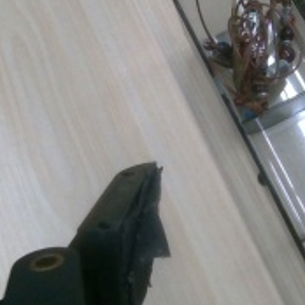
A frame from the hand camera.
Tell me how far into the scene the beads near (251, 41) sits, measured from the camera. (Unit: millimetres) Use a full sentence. Seen from the camera, the beads near (251, 41) lies at a depth of 170 mm.
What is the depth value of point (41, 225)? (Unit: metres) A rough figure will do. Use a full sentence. The depth of point (41, 225) is 0.21 m.
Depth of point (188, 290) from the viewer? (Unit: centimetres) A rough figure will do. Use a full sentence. Point (188, 290) sits 19 cm from the camera.
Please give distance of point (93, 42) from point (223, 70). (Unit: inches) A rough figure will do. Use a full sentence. The 3D distance between point (93, 42) and point (223, 70) comes to 3 in.
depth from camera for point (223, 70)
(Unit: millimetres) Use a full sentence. Seen from the camera, point (223, 70) lies at a depth of 198 mm.
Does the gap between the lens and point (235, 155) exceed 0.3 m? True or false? False.
